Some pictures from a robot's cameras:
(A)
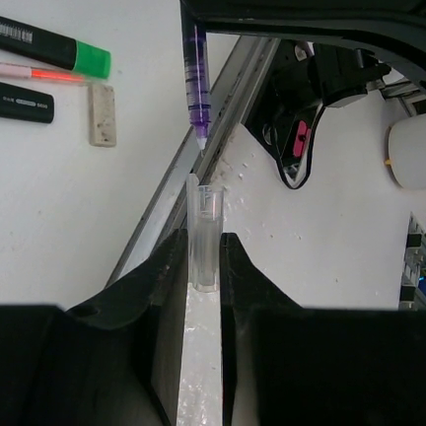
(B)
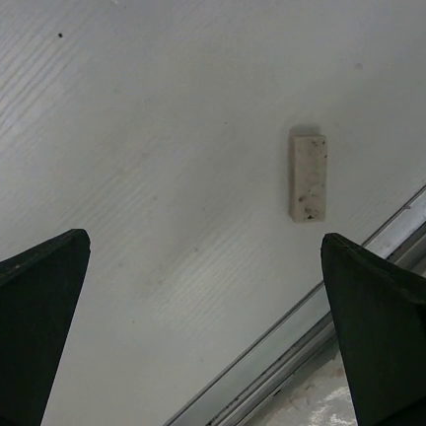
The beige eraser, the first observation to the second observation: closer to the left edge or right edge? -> right edge
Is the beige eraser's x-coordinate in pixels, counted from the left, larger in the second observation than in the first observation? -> yes
